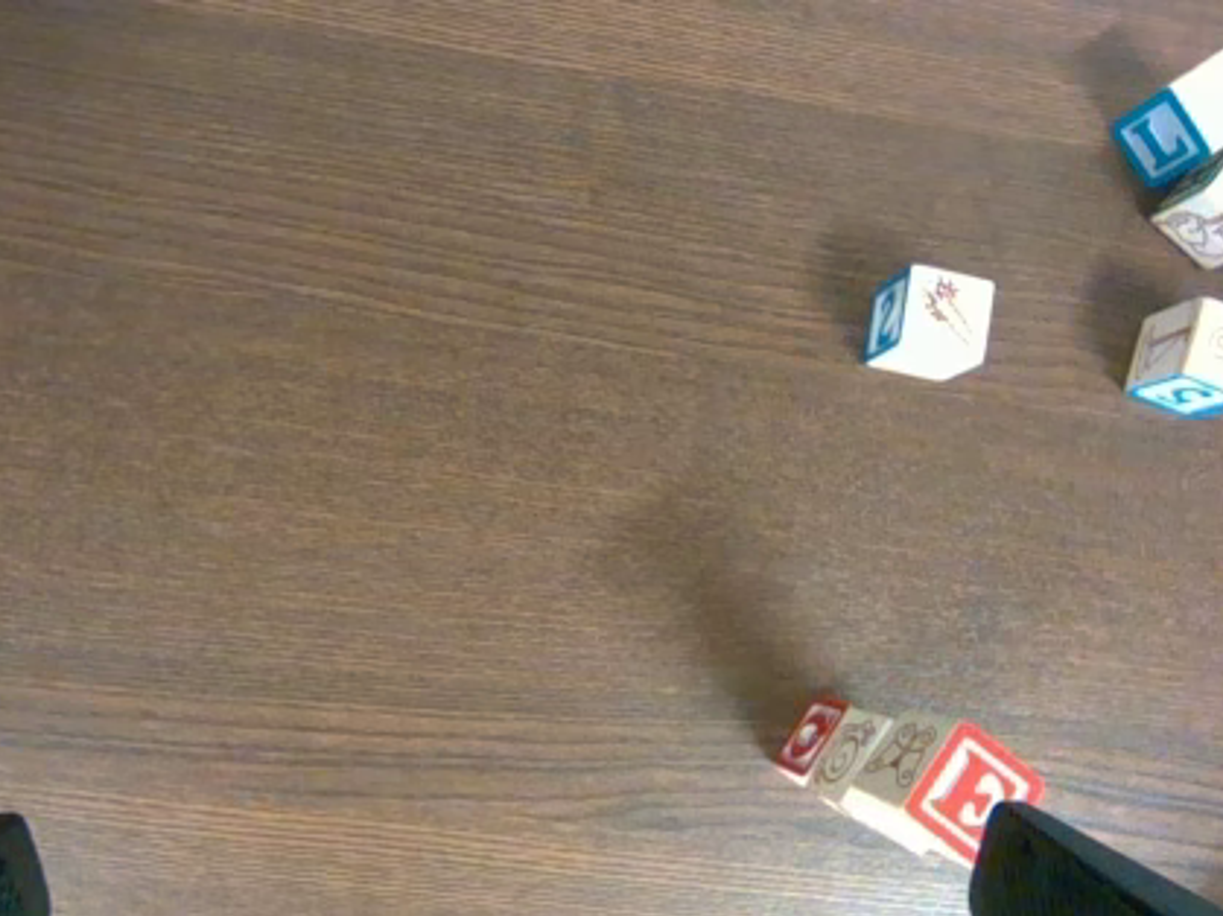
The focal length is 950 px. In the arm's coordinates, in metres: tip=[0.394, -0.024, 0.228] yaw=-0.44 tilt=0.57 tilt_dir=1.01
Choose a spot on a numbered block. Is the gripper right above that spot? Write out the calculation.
Numbered block: pixel (1209, 106)
Going straight down, the gripper lands at: (455, 702)
Gap right in the image ≈ 0.269 m
Gap up in the image ≈ 0.216 m
Image right, in the arm's axes = (cos(yaw), sin(yaw)) = (cos(-0.44), sin(-0.44)) = (0.905, -0.426)
Image up, in the arm's axes = (-sin(yaw), cos(yaw)) = (0.426, 0.905)
Move = gap right · image right + gap up · image up = 0.269 · (0.905, -0.426) + 0.216 · (0.426, 0.905) = (0.335, 0.081) m
New position = tip + move = (0.394, -0.024) + (0.335, 0.081) = (0.729, 0.057) m
Distance to move = √(0.335² + 0.081²) = 0.345 m
Lined up (within 0.02 m)? 0.345 ≥ 0.02, so no
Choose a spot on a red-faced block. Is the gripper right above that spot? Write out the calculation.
Red-faced block: pixel (795, 759)
Going straight down, the gripper lands at: (455, 702)
Gap right in the image ≈ 0.115 m
Gap up in the image ≈ -0.019 m
Image right, in the arm's axes = (cos(yaw), sin(yaw)) = (cos(-0.44), sin(-0.44)) = (0.905, -0.426)
Image up, in the arm's axes = (-sin(yaw), cos(yaw)) = (0.426, 0.905)
Move = gap right · image right + gap up · image up = 0.115 · (0.905, -0.426) + (-0.019) · (0.426, 0.905) = (0.096, -0.066) m
New position = tip + move = (0.394, -0.024) + (0.096, -0.066) = (0.490, -0.090) m
Distance to move = √(0.096² + (-0.066)²) = 0.116 m
Lined up (within 0.02 m)? 0.116 ≥ 0.02, so no
